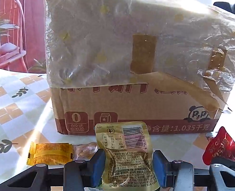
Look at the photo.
[request] Let me know the depth of pixel [168, 133]. Use mm. No need to be exact. Answer in JSON.
[reply] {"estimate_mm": 294}
[request] Looking at this photo, what's the depth of pixel [138, 19] in mm? No need to be exact. Answer in JSON.
[reply] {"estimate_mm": 188}
[request] How far back from the lens is pixel [79, 144] in mm? No need to be exact. Answer in JSON.
[reply] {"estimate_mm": 269}
[request] Can you tell how far the orange packet seen at [50, 153] is from the camera in mm? No need to be exact. Answer in JSON.
[reply] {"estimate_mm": 232}
[request] Does the tall cardboard box seen at [141, 73] lie beyond 100 mm of the camera? Answer in JSON.
[reply] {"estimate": true}
[request] Distance from camera: which is greater, the olive-yellow snack pouch seen at [127, 160] or the red pouch seen at [220, 148]? Answer in JSON.
[reply] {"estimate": "red pouch"}
